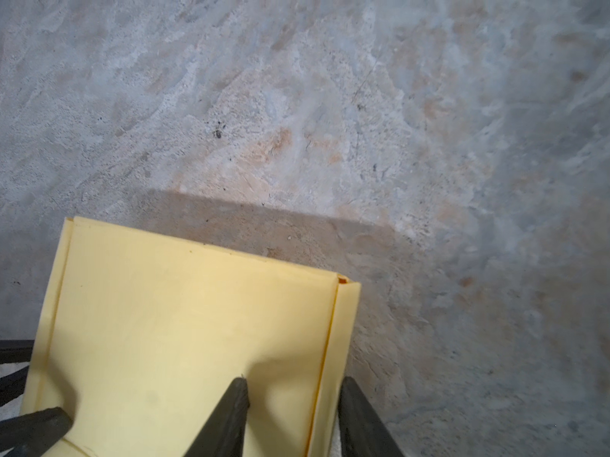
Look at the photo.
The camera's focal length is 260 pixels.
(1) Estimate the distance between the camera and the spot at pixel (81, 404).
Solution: Close to 11.2 centimeters.
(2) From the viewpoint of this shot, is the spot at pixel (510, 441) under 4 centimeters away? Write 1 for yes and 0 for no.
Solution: 0
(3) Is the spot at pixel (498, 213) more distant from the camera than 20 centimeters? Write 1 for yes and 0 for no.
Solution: 0
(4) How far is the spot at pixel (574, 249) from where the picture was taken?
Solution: I'd say 11.2 centimeters.
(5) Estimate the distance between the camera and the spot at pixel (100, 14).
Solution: Roughly 22.2 centimeters.
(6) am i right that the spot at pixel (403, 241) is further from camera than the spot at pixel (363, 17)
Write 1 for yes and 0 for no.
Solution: 0
